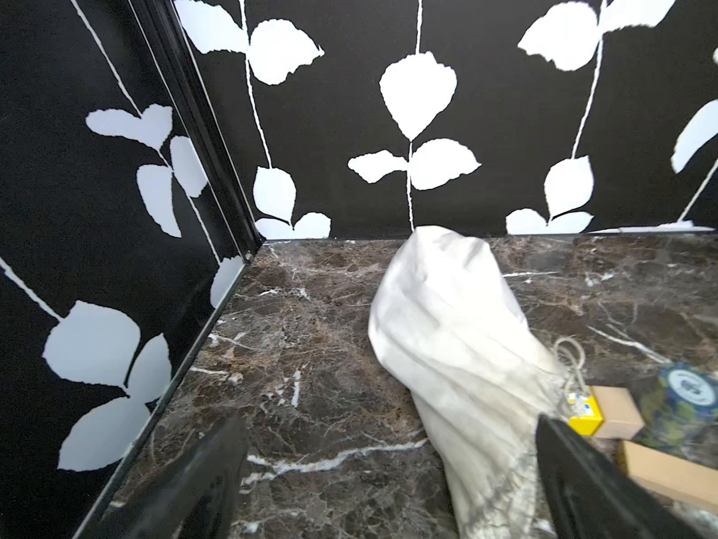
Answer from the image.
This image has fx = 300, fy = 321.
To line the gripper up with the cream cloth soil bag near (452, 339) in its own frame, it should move 5.4 cm to the right and 8.5 cm down.
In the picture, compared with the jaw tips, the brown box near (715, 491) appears lower.
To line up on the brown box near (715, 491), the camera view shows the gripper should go down.
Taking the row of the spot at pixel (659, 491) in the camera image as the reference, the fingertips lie above it.
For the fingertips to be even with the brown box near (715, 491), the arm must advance 6.3 cm.
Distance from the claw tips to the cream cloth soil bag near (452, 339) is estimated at 17.3 cm.
